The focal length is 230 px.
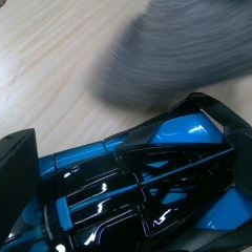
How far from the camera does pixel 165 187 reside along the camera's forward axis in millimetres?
90

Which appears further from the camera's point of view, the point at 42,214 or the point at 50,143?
the point at 50,143

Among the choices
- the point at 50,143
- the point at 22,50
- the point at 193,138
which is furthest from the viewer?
the point at 22,50

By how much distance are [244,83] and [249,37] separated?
6.3 cm

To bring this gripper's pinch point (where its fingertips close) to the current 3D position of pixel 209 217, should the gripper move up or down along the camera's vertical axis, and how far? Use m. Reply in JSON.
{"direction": "down", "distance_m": 0.027}

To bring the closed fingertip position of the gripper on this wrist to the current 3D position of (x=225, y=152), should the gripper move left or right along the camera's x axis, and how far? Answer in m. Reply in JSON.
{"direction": "right", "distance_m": 0.036}

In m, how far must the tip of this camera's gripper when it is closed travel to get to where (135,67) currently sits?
0.082

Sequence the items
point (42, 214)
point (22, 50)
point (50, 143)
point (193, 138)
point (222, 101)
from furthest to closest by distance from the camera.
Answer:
point (22, 50), point (222, 101), point (50, 143), point (193, 138), point (42, 214)

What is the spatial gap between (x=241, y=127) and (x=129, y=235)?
6.4 cm

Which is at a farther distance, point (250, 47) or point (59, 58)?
point (250, 47)

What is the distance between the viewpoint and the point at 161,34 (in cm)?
20.3

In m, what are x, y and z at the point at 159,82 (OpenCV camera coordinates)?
(0.024, -0.032, 0.168)

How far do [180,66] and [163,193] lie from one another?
12.0 centimetres

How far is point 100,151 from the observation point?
0.346ft

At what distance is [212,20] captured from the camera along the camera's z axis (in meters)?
0.199

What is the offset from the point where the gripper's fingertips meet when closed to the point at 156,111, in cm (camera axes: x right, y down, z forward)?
(1.6, -1.7, 3.8)

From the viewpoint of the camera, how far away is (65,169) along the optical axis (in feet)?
0.288

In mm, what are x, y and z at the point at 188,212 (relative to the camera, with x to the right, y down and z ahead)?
(24, 33, 88)

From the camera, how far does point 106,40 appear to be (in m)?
0.194

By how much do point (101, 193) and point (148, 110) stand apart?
81 mm

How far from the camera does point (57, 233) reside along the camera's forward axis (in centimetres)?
7.7

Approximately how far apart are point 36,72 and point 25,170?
11.0 cm

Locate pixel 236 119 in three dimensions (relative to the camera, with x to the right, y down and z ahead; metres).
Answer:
(0.050, -0.003, 0.106)

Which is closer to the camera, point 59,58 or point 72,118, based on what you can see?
point 72,118

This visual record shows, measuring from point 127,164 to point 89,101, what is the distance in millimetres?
74

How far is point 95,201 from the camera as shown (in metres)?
0.082

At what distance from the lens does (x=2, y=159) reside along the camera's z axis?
6.8cm
